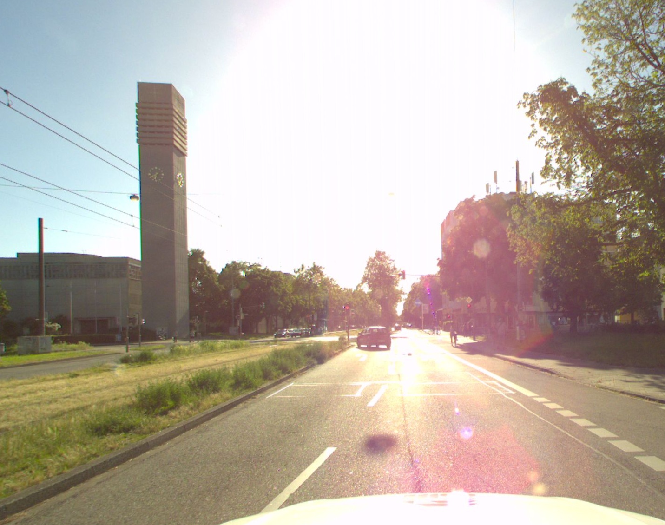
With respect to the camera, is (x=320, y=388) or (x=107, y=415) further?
(x=320, y=388)

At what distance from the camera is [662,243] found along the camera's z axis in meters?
13.1

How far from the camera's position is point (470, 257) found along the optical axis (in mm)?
40411

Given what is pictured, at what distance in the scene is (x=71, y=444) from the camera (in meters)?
5.82

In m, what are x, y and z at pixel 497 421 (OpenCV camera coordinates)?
(2.43, 2.31, 6.13)

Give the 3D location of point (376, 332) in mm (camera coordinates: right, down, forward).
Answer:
(3131, 4645, 30322)

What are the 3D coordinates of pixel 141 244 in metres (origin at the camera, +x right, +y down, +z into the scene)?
(-28.12, -2.24, 79.10)

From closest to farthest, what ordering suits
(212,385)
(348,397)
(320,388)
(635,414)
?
1. (635,414)
2. (348,397)
3. (212,385)
4. (320,388)

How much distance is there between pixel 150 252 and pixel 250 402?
7410 cm

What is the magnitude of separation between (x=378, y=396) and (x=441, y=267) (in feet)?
107

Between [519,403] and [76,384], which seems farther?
[76,384]

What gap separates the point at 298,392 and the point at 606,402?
6.41m

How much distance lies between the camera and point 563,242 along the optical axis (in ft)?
55.9

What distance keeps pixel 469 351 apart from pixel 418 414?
63.4 ft

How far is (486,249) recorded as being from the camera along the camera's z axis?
1485 inches

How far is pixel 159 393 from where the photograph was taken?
8870mm

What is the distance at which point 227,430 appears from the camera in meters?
6.74

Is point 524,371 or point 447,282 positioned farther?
point 447,282

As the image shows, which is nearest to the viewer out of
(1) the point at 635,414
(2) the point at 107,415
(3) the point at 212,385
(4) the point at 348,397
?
(1) the point at 635,414

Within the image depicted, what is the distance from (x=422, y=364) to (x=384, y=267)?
6258cm

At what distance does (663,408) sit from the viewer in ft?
21.1

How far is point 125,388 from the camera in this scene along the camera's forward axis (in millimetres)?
11722

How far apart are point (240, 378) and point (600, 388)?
8.54 m
